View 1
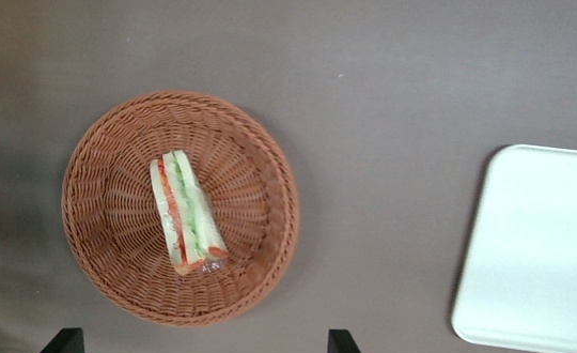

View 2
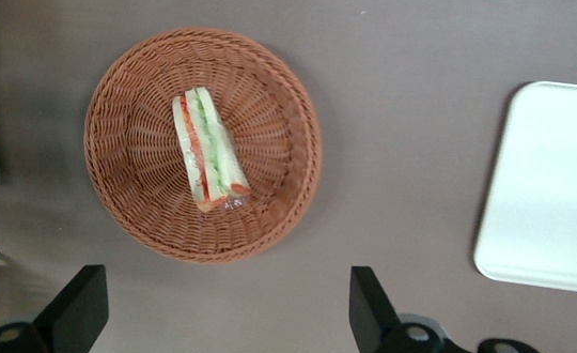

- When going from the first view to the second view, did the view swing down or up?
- down
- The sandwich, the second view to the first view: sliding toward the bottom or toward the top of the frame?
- toward the bottom
